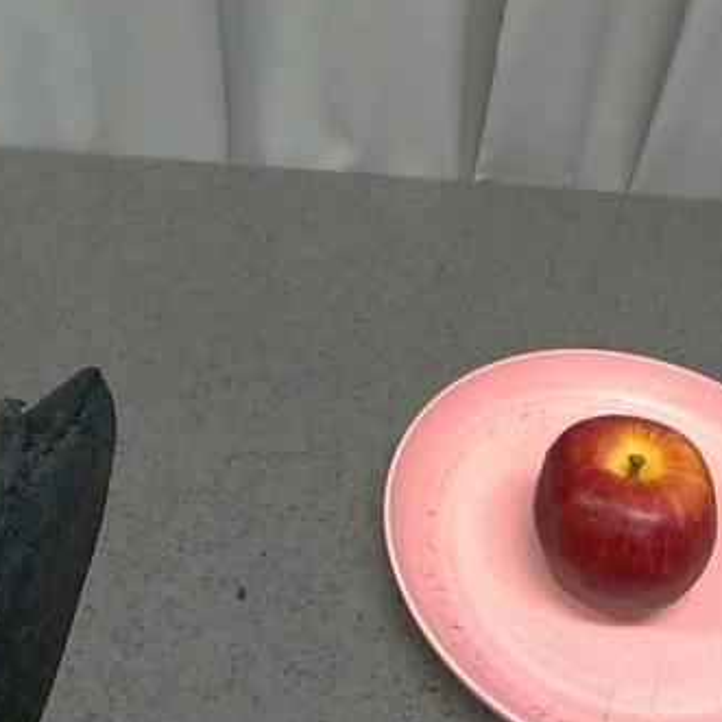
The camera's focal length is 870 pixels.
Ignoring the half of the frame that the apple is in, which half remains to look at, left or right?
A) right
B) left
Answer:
B
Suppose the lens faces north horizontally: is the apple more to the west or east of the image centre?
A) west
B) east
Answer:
B
